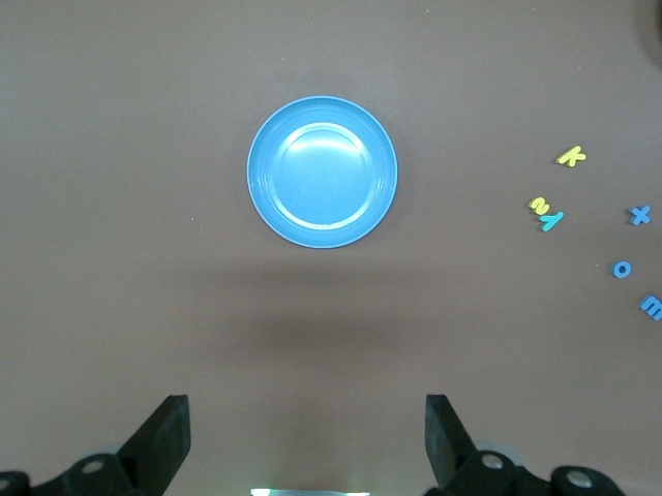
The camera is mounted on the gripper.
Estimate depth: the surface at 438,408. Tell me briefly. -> The depth of the surface at 438,408 is 0.137 metres.
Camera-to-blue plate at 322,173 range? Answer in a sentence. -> From the look of it, the blue plate at 322,173 is 0.544 metres from the camera.
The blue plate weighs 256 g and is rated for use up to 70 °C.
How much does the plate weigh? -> 256 g
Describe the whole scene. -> A round blue dish lies on a plain grey-brown surface, with several small yellow and blue letter-shaped pieces scattered to its right. Two black gripper fingers reach in from the bottom corners. A pale, shiny edge of something is partly visible at the bottom between them.
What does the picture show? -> It shows a view from above of a blue plate and a few small colourful letters on a grey-brown surface, with a black gripper at the bottom.
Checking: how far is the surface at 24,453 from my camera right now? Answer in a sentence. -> The surface at 24,453 lies at roughly 0.632 metres from the camera.
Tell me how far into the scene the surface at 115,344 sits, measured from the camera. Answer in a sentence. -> The camera is separated from the surface at 115,344 by 0.597 metres.
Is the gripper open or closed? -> The gripper is open.
